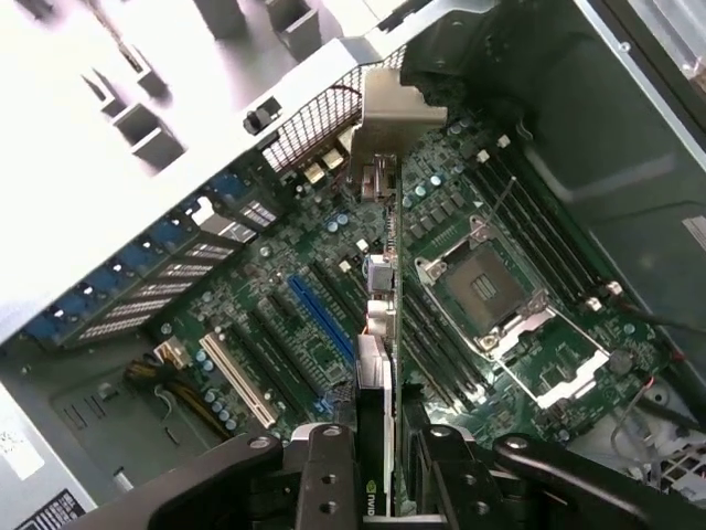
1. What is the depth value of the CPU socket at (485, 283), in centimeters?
In this image, the depth of the CPU socket at (485, 283) is roughly 34.6 cm.
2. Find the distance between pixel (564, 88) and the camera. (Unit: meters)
From the viewpoint of this photo, pixel (564, 88) is 0.260 m away.
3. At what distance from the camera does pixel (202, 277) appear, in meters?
The z-distance from the camera to pixel (202, 277) is 0.338 m.
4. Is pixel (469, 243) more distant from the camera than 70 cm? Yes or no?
No.
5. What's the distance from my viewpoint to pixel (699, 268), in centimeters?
Along the camera's viewing axis, pixel (699, 268) is 26.2 cm out.
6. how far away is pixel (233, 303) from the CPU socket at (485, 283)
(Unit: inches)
The actual distance between the CPU socket at (485, 283) and pixel (233, 303) is close to 7.9 in.
